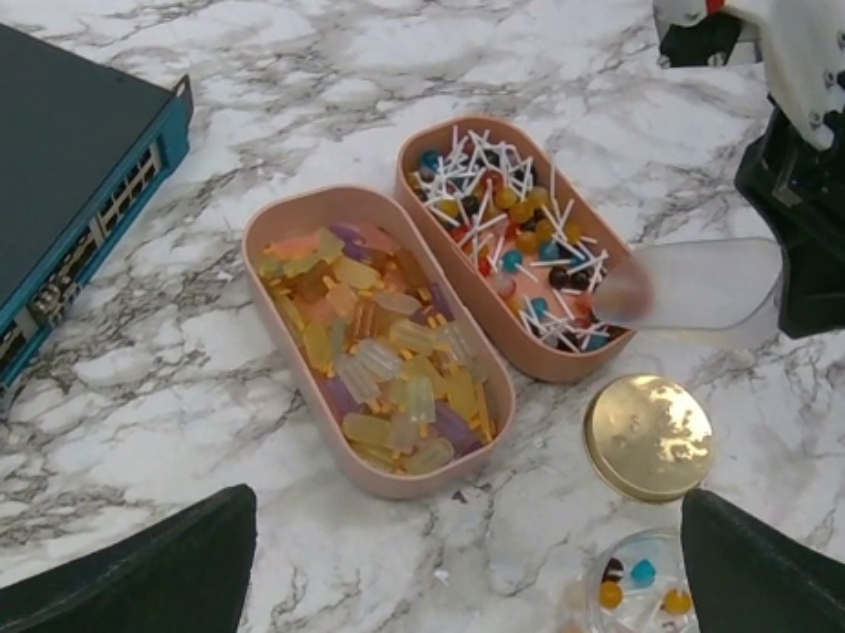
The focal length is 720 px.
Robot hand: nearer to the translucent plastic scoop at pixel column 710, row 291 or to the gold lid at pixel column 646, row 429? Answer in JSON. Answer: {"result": "translucent plastic scoop"}
